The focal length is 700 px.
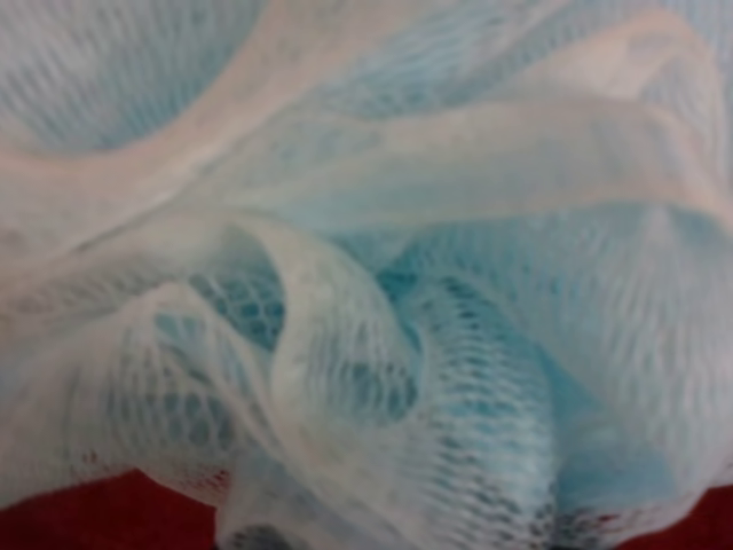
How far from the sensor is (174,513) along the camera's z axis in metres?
0.22

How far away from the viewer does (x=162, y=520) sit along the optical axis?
0.22 metres

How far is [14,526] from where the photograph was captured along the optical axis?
0.713ft

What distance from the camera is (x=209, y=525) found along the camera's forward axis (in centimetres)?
22.0

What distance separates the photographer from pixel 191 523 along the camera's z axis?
0.22 m
